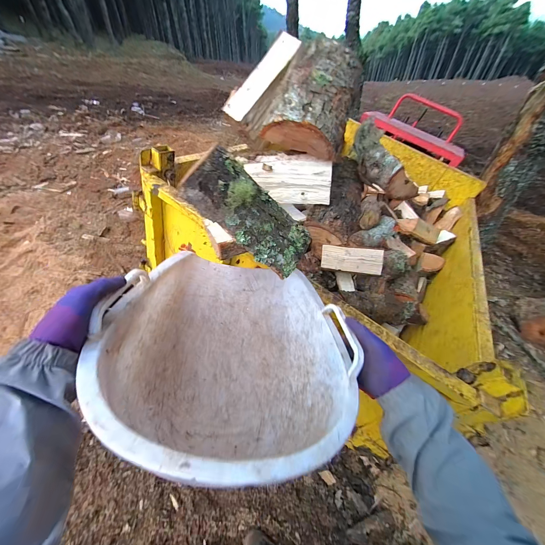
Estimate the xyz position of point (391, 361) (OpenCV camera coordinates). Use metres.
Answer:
(0.190, 0.141, 0.389)

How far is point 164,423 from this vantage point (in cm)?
40.2

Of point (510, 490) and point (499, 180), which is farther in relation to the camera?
point (499, 180)

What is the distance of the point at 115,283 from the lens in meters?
0.364

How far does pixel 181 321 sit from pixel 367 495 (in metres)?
1.492

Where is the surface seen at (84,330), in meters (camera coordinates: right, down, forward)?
(-0.244, 0.075, 0.318)

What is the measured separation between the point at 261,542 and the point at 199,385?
3.720 feet

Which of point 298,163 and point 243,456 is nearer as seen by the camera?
point 243,456

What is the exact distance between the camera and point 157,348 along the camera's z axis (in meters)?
0.465

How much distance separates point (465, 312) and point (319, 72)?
32.22 inches

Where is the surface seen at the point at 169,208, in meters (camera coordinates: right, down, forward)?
(-0.349, -0.218, 0.834)

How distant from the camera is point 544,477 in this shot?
1590mm

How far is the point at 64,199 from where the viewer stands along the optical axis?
2.086 metres

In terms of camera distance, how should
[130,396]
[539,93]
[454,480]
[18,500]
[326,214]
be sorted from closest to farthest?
[18,500] → [454,480] → [130,396] → [326,214] → [539,93]

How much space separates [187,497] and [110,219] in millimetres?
2010

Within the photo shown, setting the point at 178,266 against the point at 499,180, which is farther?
the point at 499,180

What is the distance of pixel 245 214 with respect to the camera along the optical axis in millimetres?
376

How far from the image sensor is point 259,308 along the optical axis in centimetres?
57.9

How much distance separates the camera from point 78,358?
1.001 ft

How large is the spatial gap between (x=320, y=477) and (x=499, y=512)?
4.178 ft

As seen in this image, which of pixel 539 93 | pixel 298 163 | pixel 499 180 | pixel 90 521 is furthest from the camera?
pixel 499 180

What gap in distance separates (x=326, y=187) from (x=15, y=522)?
23.90 inches

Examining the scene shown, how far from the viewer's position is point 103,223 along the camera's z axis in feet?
6.714
